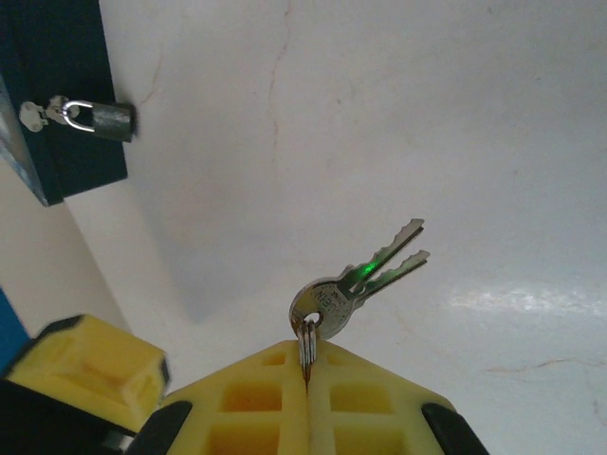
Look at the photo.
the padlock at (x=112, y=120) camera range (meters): 0.284
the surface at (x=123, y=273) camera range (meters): 0.521
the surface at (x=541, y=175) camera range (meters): 0.115
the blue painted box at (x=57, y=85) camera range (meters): 0.272
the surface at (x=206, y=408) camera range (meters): 0.062
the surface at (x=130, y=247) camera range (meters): 0.448
